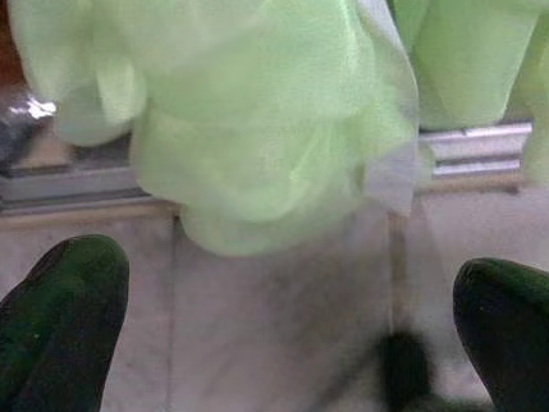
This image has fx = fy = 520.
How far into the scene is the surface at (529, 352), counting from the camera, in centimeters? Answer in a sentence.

The camera is 7.9 cm from the surface at (529, 352).

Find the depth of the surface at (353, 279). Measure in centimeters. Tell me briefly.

Around 62.2 cm.

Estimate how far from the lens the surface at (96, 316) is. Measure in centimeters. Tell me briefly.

Maybe 8.2 cm.

